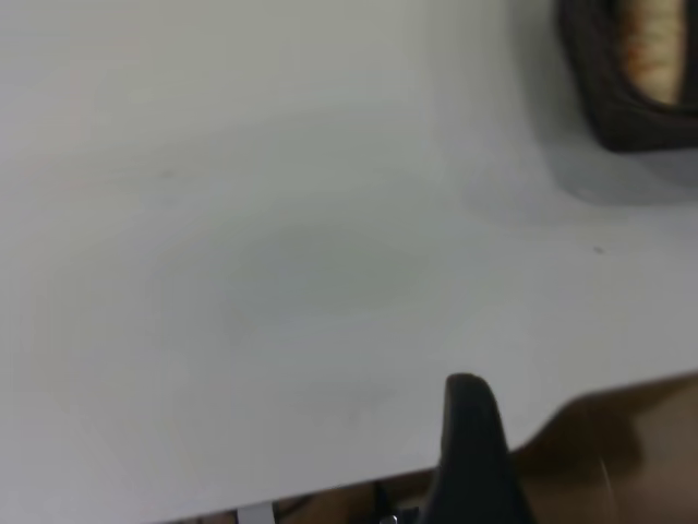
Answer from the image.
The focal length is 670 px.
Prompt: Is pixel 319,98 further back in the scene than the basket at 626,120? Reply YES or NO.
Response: YES

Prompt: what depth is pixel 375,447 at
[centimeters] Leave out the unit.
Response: 40.3

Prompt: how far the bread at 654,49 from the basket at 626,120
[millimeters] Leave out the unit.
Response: 46

